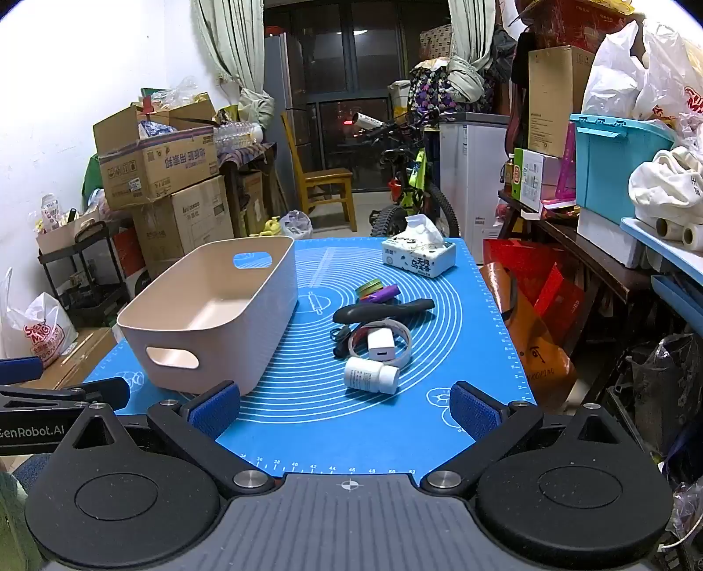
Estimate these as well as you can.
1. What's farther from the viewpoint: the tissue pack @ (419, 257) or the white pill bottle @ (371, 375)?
The tissue pack.
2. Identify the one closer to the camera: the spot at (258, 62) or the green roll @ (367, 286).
The green roll @ (367, 286).
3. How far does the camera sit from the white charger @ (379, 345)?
Approx. 0.438 meters.
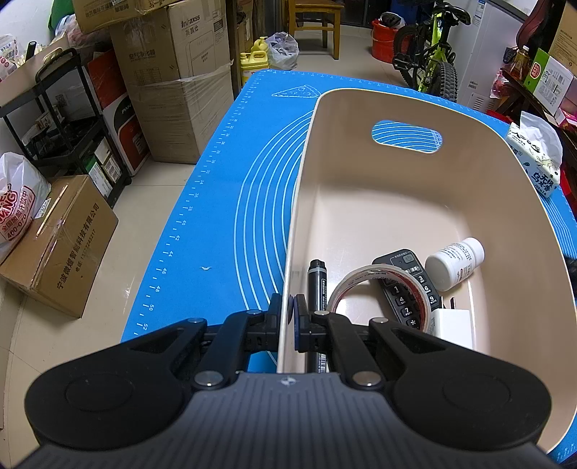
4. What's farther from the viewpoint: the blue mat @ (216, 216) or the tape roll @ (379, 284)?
The blue mat.
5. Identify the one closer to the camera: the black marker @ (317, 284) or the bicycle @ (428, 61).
The black marker.
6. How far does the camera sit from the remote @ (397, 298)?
Approx. 0.214 meters.
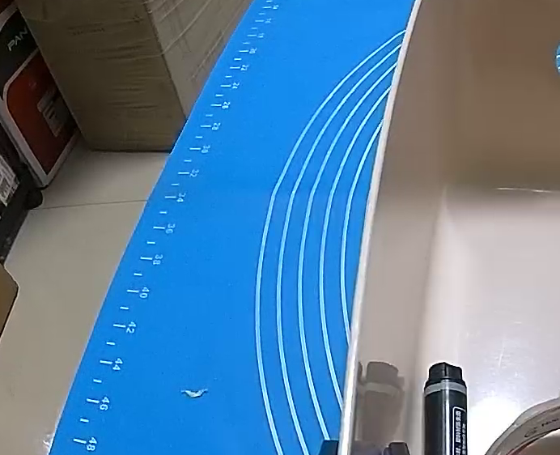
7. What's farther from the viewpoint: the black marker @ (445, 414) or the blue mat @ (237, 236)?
The blue mat.
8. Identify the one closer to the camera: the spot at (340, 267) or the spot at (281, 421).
The spot at (281, 421).
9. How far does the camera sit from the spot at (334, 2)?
Approx. 0.436 meters.
